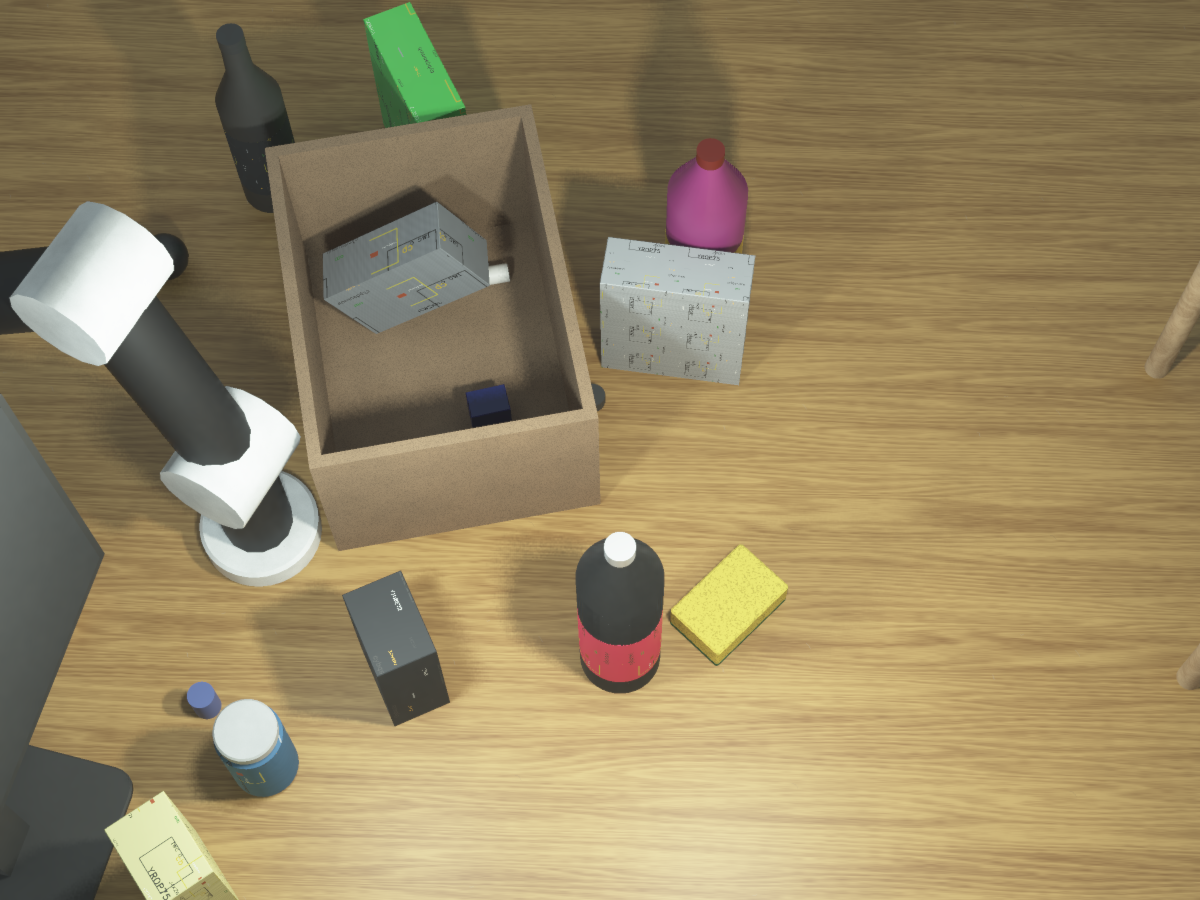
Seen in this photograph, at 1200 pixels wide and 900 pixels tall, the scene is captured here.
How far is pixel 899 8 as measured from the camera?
8.041 ft

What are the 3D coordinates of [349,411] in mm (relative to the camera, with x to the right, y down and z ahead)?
(-291, -45, 2206)

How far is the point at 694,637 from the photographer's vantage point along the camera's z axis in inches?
80.96

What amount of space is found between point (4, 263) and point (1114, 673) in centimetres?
122.4

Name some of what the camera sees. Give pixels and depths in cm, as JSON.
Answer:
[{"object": "jar", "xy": [255, 747], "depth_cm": 190.2}, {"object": "box", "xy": [397, 647], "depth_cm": 190.7}]

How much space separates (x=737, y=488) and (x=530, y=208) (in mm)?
419

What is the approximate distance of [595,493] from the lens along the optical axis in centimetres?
212.6

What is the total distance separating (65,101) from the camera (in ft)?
7.879

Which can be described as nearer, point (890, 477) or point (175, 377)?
point (175, 377)

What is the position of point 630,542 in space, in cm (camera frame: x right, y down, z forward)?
(2.9, 8.8, 179.8)

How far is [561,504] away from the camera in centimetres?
213.5

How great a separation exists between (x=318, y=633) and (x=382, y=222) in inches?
19.83

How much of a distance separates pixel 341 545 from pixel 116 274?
52.9 cm

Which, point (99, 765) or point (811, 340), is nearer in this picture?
point (99, 765)

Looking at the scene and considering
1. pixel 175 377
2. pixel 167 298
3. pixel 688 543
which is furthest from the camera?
pixel 167 298

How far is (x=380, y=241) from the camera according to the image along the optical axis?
215.6cm

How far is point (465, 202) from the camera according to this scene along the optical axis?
7.391ft

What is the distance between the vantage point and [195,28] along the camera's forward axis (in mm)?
2449
